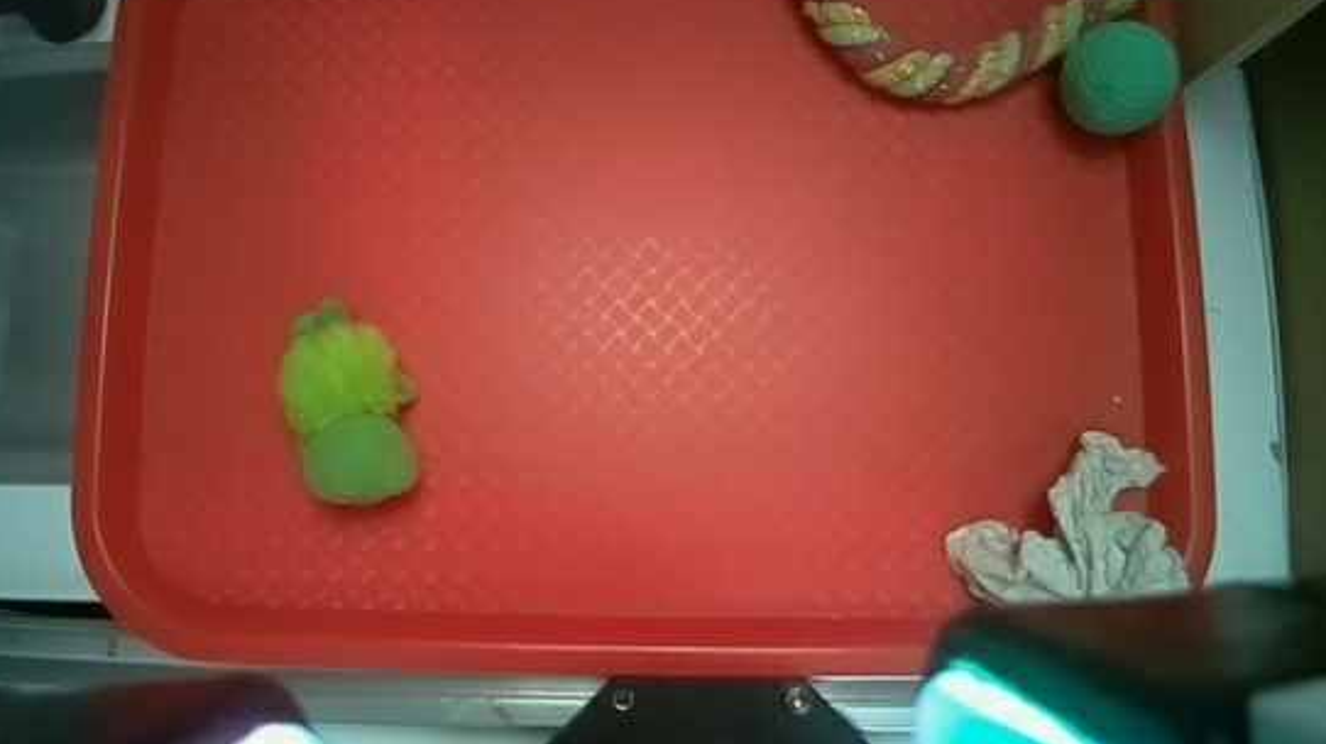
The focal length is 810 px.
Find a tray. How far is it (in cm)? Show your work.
Position in the image: (629, 630)
Endpoints: (89, 272), (1197, 272)
Apparent size = 1197 - 89 = 1108 px
True size ≈ 41.4 cm
Depth = focal length * true size / apparent size = 810 * 41.4 / 1108 = 30.3 cm
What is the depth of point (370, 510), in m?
0.294
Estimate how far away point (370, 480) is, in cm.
27.9
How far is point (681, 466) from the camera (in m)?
0.298
